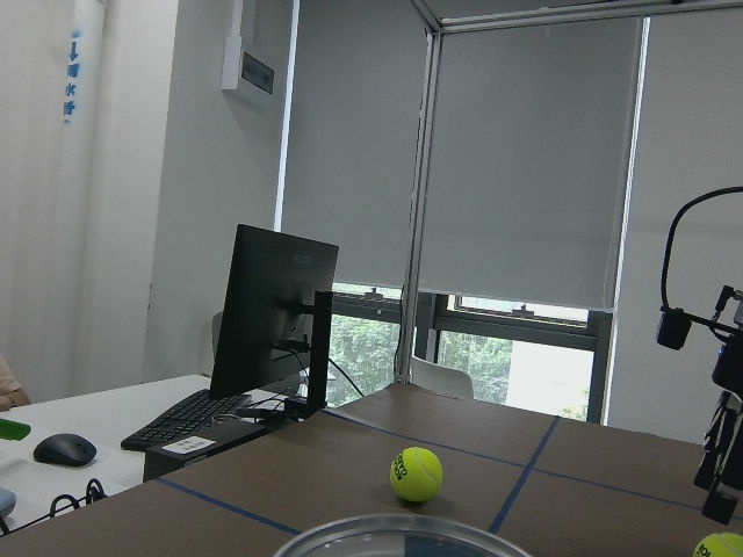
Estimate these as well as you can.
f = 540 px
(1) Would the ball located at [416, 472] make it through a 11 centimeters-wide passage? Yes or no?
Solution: Yes.
